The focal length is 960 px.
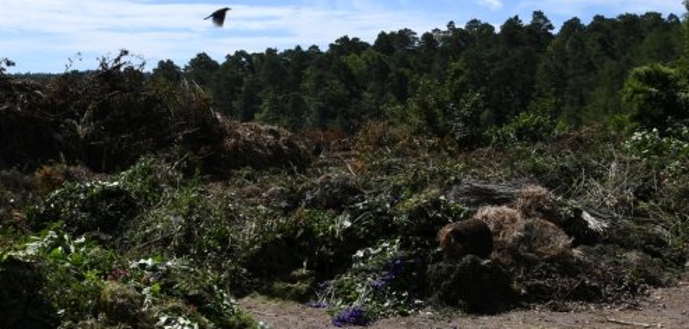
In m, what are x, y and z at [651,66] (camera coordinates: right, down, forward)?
(12.40, -3.96, 40.20)

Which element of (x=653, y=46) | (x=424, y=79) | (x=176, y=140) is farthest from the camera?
(x=653, y=46)

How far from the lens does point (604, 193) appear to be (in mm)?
12220

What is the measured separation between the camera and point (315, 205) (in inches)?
433

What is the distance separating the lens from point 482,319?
8398 mm

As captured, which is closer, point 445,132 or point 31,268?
point 31,268

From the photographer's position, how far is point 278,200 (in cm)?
1157

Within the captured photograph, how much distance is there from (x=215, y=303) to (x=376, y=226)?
2.67 m

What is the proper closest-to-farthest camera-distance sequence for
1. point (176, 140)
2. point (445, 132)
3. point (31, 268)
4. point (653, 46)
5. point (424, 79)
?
point (31, 268) < point (176, 140) < point (445, 132) < point (424, 79) < point (653, 46)

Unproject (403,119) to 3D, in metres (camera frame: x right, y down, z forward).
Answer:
(1.54, -1.19, 25.75)

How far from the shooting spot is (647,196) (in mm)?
12700

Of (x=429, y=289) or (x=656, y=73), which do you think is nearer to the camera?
(x=429, y=289)

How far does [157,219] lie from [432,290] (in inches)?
142

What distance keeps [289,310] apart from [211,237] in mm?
1653

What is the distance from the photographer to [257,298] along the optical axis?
371 inches

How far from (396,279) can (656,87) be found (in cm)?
3202

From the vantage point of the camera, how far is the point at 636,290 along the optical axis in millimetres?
9415

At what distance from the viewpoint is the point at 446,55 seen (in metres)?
79.6

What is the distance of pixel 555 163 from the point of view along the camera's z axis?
13.3m

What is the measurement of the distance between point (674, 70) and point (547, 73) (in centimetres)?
3645

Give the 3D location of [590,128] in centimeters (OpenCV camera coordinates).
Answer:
(428, -63, 1723)

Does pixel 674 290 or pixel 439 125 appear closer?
pixel 674 290

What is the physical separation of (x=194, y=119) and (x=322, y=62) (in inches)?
2453
